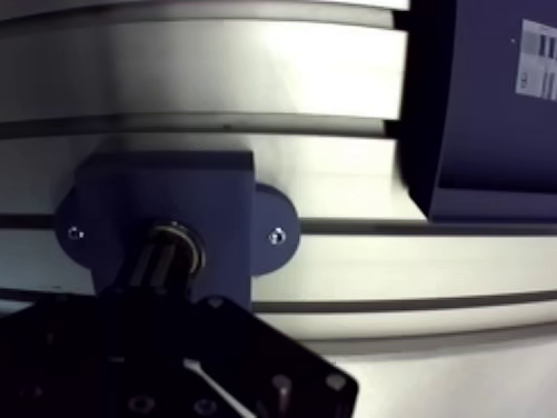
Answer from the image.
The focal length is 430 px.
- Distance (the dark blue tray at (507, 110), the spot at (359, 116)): 0.075 meters.
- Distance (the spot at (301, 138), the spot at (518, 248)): 0.147 meters.
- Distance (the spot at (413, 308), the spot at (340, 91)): 0.134 meters.
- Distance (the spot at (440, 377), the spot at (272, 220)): 0.159 meters.
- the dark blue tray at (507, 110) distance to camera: 0.180 meters.
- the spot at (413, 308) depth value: 0.237 meters.
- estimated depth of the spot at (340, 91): 0.179 meters.
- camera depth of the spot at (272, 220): 0.194 meters.
